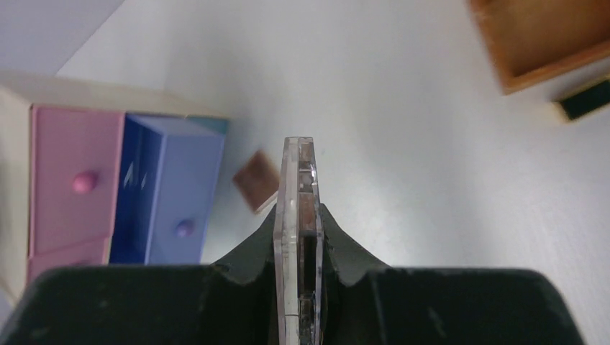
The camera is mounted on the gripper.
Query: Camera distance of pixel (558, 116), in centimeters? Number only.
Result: 26.7
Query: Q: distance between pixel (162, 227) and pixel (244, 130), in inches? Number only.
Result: 7.0
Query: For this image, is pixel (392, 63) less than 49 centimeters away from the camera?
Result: Yes
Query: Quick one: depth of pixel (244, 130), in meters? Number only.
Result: 0.450
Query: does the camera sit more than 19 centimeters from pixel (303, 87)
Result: Yes
